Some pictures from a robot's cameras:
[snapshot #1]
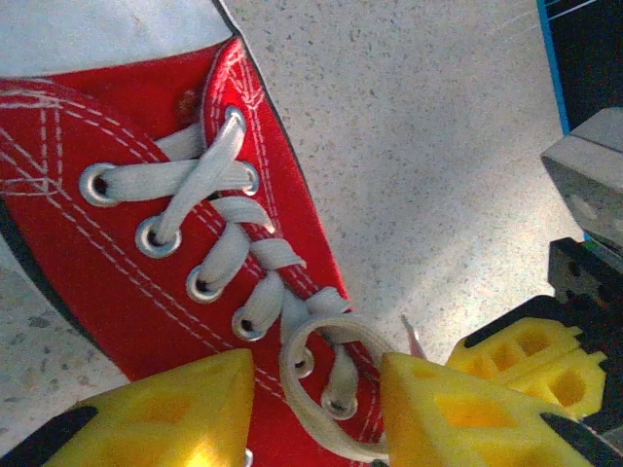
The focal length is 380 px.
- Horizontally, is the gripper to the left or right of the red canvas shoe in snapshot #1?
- right
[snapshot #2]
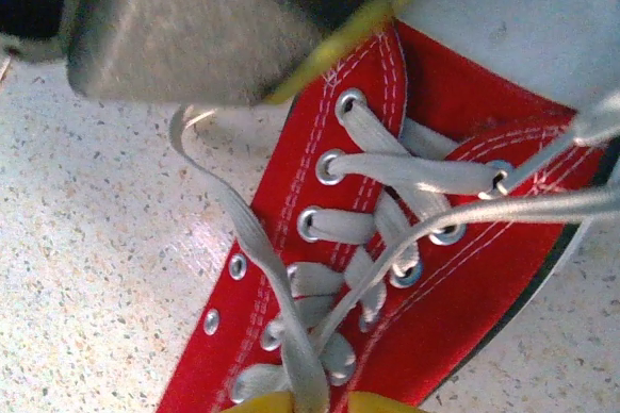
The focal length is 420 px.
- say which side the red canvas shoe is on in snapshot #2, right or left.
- right
